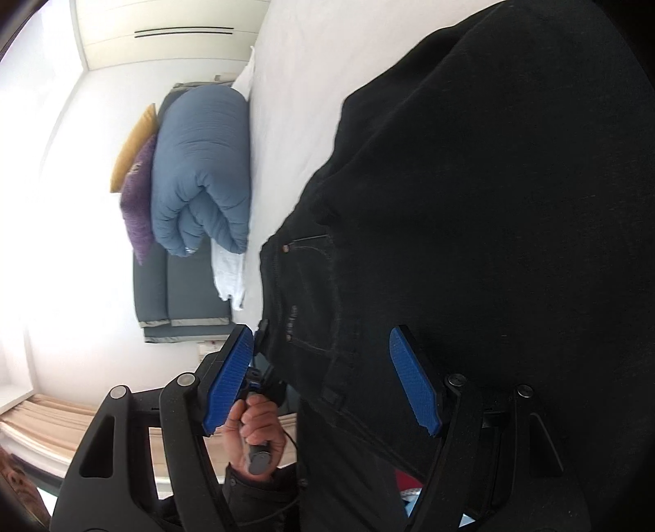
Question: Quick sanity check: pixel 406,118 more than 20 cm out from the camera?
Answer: Nope.

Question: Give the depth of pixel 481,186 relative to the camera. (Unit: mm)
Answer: 94 mm.

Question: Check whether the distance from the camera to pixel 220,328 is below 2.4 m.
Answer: Yep.

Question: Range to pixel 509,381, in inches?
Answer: 3.2 in.

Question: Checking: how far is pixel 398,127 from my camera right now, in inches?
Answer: 4.6 in.

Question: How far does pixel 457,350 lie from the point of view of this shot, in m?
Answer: 0.106 m.

